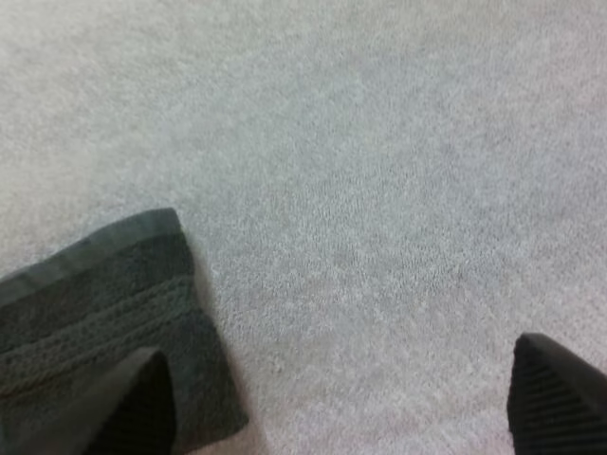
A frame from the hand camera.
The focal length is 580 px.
please estimate depth for the spot at pixel <564, 260>
Tell me briefly.
Somewhere near 36.3 cm.
What's the depth of the spot at pixel <425, 390> in this frame? Answer in a sentence.
The depth is 34.5 cm.
Tell me the distance from the camera to the spot at pixel <159, 64>. Tell me briefly.
Looks like 39.0 cm.
What is the true 3D distance from the spot at pixel <72, 310> to the spot at pixel <91, 191>? Tell me briefly.
Approximately 8.0 cm.
From this vantage point, how far off is the spot at pixel <313, 409>? Answer in a sentence.
The spot at pixel <313, 409> sits about 34.2 cm away.
How far into the scene is the spot at pixel <67, 209>, counting from the camera? Tell me briefly.
Close to 36.9 cm.
What distance separates the spot at pixel <91, 191> from the camera? Answer in a sentence.
The spot at pixel <91, 191> sits about 37.2 cm away.
Camera-to-spot at pixel <72, 310> range? Tell me briefly.
Depth: 33.8 cm.
